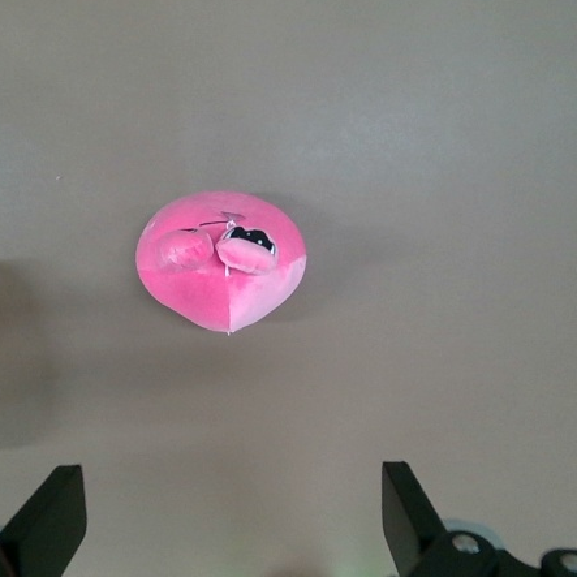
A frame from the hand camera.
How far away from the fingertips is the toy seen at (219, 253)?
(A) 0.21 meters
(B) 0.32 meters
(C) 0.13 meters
B
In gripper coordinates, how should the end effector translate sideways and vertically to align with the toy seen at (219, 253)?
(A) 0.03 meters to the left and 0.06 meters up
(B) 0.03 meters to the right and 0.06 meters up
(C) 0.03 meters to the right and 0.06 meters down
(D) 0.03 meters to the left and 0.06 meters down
A
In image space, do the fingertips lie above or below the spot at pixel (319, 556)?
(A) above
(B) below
A
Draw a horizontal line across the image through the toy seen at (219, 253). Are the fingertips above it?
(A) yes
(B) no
B
